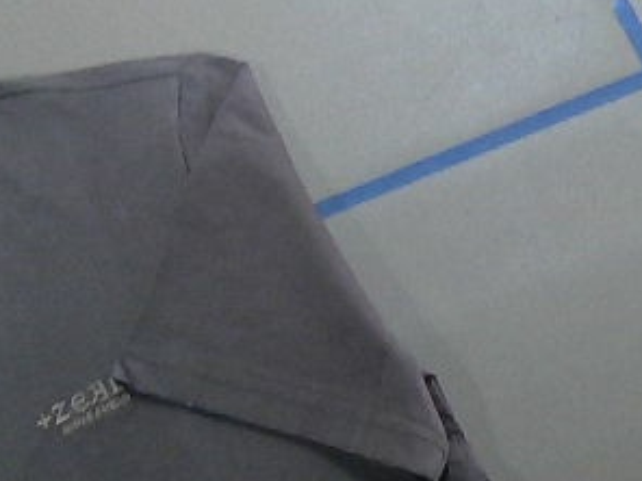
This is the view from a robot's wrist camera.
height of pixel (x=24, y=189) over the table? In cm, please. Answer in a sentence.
It's 0.0 cm up.
